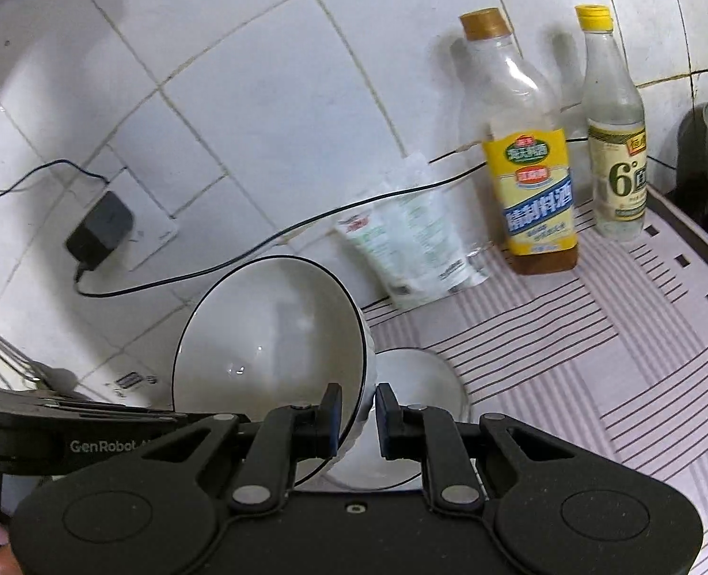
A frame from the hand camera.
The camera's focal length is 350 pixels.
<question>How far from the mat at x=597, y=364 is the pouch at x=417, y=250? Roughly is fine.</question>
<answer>They're about 19cm apart.</answer>
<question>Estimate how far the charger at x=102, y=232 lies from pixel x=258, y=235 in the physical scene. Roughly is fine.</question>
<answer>16cm or so.</answer>
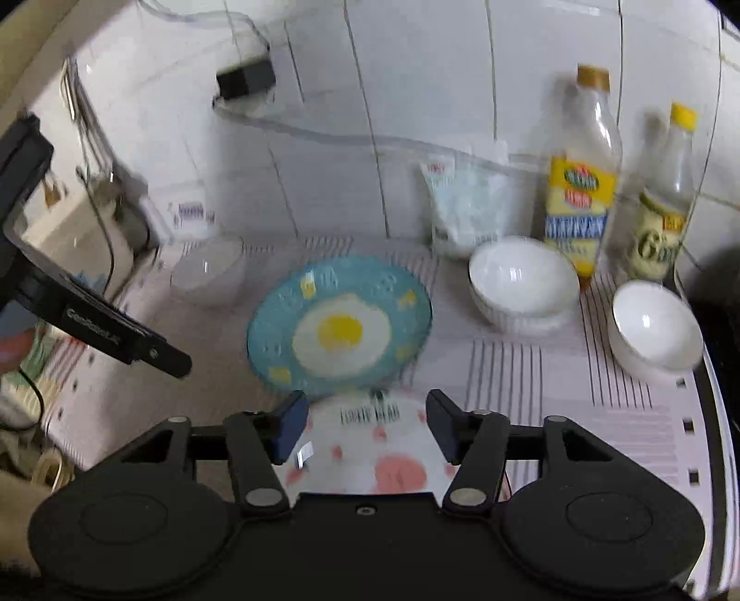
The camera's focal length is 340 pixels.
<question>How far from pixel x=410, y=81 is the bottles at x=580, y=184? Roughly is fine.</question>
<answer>They're about 21cm apart.</answer>
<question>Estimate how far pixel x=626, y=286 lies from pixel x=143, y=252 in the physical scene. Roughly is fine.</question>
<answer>81cm or so.</answer>
